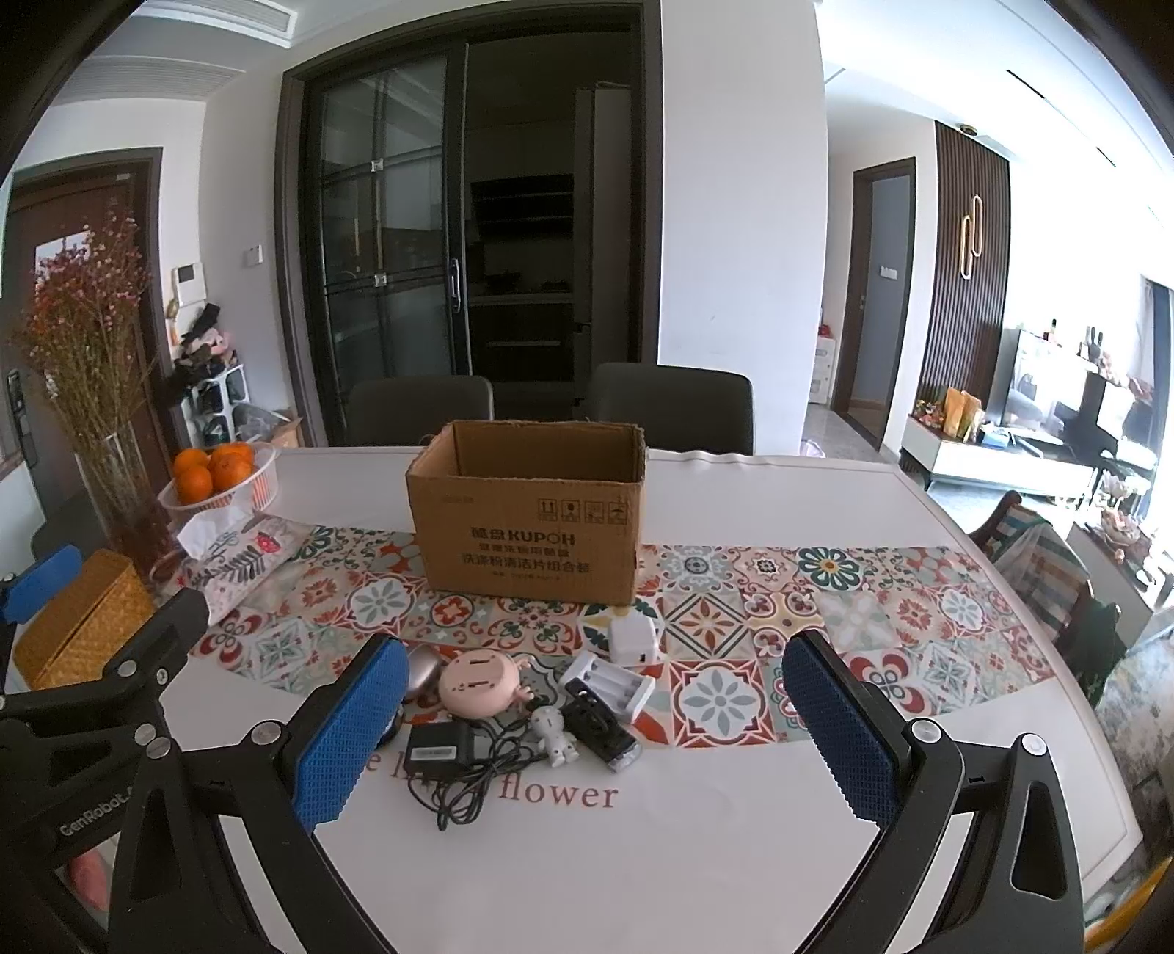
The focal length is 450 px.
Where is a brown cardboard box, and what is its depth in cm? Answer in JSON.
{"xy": [519, 508], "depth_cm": 41.7}
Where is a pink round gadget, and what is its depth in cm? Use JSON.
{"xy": [483, 680], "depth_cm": 34.9}
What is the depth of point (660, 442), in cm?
97.4
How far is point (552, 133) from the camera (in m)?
2.51
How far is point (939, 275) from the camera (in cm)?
179.9
